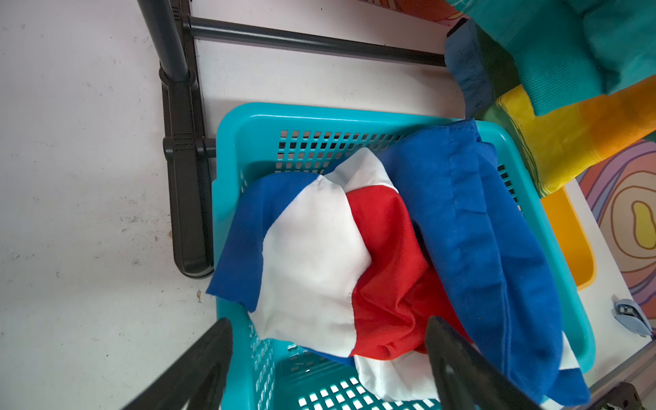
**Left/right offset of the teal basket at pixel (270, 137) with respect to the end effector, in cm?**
5.3 left

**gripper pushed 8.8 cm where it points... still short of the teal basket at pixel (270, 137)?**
Yes

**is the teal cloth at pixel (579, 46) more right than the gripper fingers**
Yes

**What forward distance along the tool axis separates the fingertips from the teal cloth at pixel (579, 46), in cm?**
14.7

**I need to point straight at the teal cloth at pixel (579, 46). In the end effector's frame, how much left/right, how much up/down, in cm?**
19.4 right; 10.9 up

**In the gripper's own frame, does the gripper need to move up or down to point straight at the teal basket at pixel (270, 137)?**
up

